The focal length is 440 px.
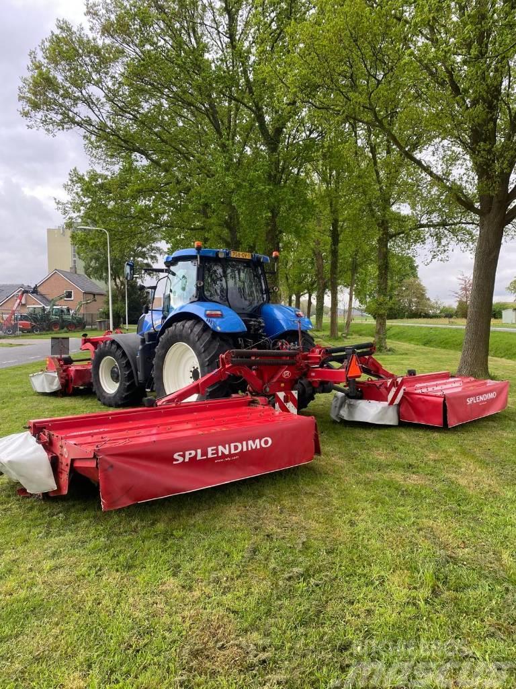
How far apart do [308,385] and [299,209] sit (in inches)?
396

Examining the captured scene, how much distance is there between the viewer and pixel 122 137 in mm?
15062

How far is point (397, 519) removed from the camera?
123 inches

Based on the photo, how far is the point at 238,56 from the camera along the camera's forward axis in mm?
13195

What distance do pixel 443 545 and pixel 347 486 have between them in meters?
1.06

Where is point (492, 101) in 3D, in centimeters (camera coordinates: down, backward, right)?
(-427, -782, 412)

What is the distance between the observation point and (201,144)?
15328 millimetres

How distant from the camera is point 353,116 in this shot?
8742mm

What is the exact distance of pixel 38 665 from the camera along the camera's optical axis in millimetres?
1821

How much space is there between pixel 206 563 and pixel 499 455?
11.5ft

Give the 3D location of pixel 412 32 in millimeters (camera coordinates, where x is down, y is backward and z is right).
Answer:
(-5199, -7414, 2585)

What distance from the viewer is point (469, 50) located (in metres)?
7.22

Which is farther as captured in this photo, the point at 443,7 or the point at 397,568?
the point at 443,7

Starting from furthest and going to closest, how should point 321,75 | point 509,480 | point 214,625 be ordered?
point 321,75 > point 509,480 > point 214,625

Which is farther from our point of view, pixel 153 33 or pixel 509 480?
pixel 153 33

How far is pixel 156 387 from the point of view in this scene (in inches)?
240

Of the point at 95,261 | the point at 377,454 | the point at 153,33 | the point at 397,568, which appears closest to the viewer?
the point at 397,568

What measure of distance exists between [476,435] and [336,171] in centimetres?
1566

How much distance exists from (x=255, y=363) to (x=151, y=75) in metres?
12.9

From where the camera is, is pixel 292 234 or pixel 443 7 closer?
pixel 443 7

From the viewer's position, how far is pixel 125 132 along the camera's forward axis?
594 inches

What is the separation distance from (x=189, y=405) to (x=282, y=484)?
1177 millimetres

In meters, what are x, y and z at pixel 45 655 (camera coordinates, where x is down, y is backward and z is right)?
(1.31, -1.87, -0.90)
